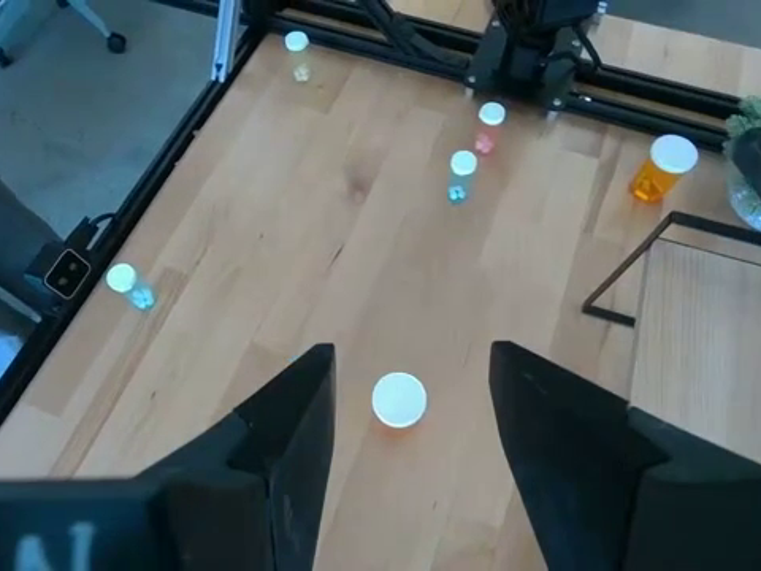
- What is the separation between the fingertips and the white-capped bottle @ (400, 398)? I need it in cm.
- 33.0 centimeters
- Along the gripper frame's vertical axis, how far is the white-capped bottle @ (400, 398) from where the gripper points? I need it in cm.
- down: 18.4 centimeters
